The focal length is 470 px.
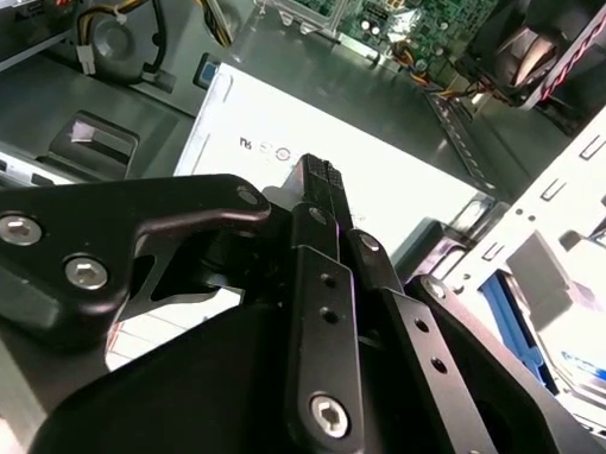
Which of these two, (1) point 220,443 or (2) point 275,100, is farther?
(2) point 275,100

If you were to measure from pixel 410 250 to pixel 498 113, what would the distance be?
10.8 centimetres

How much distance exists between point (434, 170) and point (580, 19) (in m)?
0.09

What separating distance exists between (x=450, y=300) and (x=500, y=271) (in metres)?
0.30

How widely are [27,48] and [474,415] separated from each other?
0.30m

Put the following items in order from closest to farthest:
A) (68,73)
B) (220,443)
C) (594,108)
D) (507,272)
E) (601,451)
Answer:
(220,443)
(601,451)
(594,108)
(68,73)
(507,272)

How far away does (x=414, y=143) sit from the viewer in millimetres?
225

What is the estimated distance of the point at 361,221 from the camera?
229mm

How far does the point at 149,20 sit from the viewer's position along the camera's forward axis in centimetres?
31.8

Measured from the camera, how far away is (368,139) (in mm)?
205

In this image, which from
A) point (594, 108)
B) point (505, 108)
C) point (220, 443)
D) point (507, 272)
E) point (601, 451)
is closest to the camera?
point (220, 443)

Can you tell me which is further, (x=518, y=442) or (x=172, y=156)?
(x=172, y=156)

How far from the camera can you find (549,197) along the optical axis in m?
0.20

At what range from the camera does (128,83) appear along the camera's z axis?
0.34 m

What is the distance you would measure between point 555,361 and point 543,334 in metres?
0.05

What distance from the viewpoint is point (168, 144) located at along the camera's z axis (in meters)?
0.31

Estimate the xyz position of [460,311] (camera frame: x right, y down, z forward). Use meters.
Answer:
(0.037, 0.020, 0.113)

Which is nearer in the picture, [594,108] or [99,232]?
[99,232]

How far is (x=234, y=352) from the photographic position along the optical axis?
0.08 metres

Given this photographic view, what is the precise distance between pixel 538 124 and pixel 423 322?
0.18 metres

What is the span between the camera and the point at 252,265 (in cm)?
11.6

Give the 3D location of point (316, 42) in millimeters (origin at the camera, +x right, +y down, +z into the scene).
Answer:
(9, -115, 290)

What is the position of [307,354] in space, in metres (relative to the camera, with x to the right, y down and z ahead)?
(0.001, 0.019, 0.072)
